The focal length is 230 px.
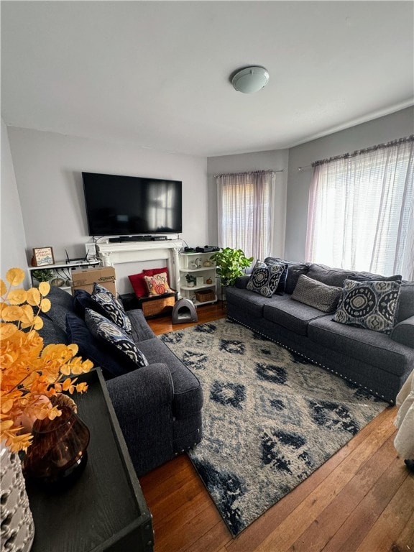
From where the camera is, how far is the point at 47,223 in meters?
2.97

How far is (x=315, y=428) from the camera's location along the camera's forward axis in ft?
5.04

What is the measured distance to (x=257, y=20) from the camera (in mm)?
1292

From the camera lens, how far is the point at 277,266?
3043 millimetres

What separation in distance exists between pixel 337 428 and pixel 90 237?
342 cm

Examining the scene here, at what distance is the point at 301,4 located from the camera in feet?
3.96

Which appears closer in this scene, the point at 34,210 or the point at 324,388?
the point at 324,388

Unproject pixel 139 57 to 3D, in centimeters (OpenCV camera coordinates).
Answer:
(-46, -148, 156)

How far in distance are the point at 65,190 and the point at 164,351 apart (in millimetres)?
2620

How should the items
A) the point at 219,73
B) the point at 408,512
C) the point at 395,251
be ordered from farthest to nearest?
the point at 395,251
the point at 219,73
the point at 408,512

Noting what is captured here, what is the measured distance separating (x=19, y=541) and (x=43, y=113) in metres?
3.12

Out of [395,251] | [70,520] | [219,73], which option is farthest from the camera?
[395,251]

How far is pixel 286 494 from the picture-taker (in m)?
1.17

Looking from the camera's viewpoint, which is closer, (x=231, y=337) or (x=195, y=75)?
(x=195, y=75)

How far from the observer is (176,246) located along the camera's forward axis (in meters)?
3.69

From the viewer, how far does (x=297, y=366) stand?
2.20m

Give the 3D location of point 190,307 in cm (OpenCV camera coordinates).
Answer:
(-23, 45, 323)

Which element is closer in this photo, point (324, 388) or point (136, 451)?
point (136, 451)

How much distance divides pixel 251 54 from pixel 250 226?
8.06ft

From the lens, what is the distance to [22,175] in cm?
278

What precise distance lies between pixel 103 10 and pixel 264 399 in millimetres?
2631

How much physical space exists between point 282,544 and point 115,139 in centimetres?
395

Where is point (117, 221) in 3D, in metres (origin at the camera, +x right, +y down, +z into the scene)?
(-1.27, -0.77, 3.27)
